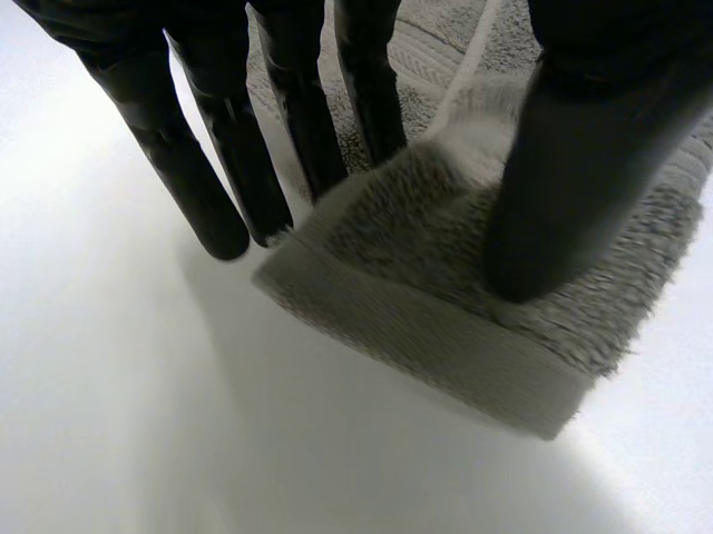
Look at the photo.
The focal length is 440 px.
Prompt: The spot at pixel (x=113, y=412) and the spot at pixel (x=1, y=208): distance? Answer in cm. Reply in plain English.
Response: I get 15.5 cm.

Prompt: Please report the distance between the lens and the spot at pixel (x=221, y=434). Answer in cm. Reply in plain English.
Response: 20.3 cm or so.

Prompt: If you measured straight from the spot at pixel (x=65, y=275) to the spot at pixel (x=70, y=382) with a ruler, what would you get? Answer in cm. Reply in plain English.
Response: The distance is about 6.3 cm.

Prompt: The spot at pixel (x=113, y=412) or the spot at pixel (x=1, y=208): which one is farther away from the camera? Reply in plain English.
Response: Probably the spot at pixel (x=1, y=208).

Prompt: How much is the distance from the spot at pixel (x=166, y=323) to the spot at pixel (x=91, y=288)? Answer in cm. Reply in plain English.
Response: My estimate is 5.1 cm.

